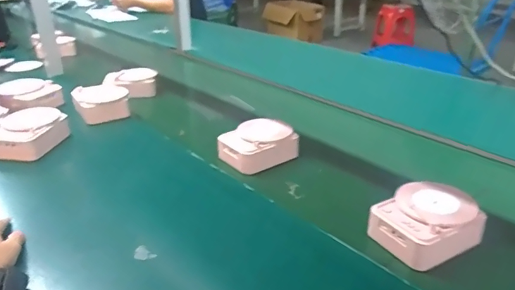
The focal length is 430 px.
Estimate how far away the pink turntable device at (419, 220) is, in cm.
57.2
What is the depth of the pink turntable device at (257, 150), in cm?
79.1
